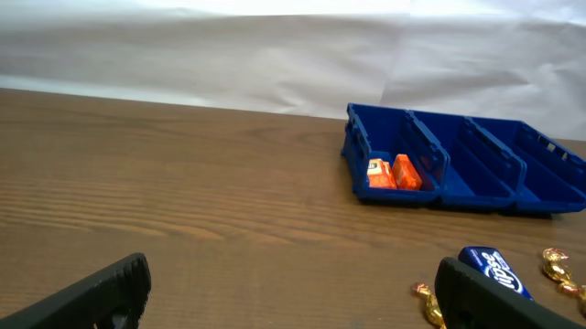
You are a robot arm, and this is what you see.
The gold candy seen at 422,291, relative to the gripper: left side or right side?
Right.
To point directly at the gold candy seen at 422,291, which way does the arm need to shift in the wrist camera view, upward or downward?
Down.
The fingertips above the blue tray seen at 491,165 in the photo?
No.
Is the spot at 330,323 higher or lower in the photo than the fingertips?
Lower.
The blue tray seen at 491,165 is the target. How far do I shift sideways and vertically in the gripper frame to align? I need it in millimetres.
Right: 266 mm, down: 110 mm.
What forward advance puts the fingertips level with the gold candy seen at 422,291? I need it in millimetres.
~136 mm.
